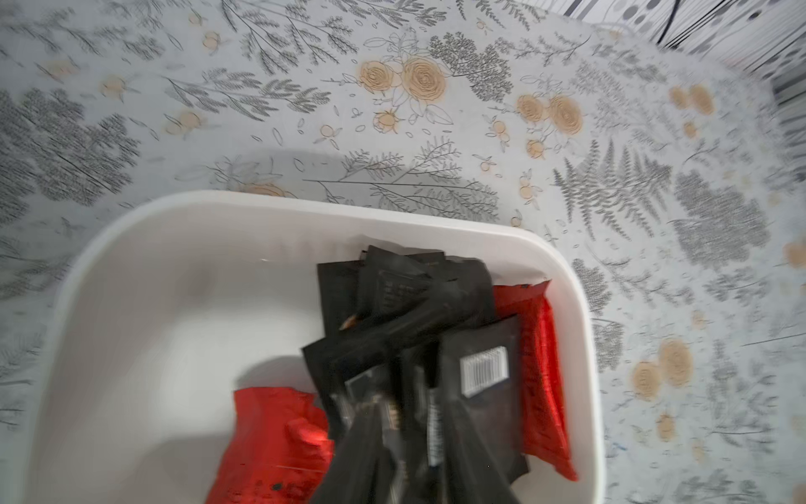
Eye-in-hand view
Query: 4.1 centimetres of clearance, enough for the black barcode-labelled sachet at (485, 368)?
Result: yes
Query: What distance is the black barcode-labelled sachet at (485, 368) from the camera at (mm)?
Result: 148 millimetres
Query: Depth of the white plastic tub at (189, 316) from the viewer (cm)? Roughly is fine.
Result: 16 centimetres
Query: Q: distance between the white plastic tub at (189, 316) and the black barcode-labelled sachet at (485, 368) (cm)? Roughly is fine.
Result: 17 centimetres
